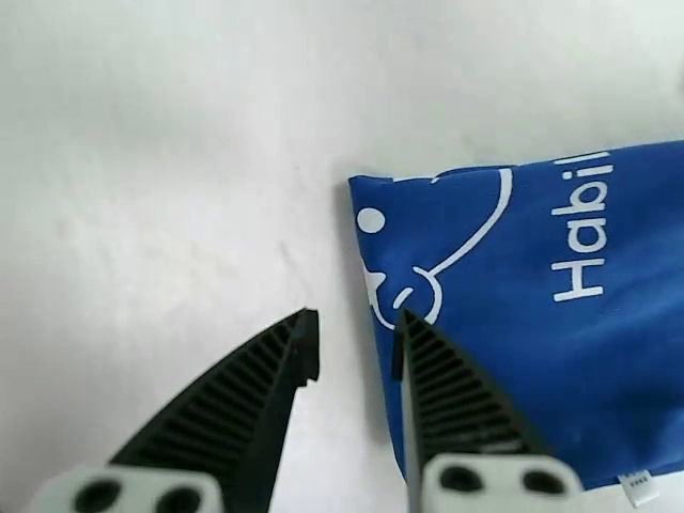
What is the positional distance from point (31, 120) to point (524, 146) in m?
0.201

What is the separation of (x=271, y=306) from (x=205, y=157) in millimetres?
71

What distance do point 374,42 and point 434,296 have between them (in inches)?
4.17

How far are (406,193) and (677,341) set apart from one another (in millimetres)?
141

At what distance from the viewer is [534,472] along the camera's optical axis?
0.252 feet

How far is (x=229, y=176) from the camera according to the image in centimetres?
20.2

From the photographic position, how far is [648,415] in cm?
22.0

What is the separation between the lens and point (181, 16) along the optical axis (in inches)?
7.29

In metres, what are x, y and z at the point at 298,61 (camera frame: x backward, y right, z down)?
(-0.189, -0.017, -0.076)

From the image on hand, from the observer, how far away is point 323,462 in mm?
244

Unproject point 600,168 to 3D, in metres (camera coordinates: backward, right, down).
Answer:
(-0.193, 0.103, -0.035)

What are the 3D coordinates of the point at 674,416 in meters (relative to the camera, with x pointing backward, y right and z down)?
(-0.218, 0.151, 0.072)

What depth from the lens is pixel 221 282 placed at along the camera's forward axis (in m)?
0.215

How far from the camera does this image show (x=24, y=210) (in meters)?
0.207

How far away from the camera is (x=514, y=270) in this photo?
0.205 m

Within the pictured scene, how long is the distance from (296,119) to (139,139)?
0.213ft

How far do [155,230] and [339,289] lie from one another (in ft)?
0.275

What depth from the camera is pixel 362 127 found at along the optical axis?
0.196 m
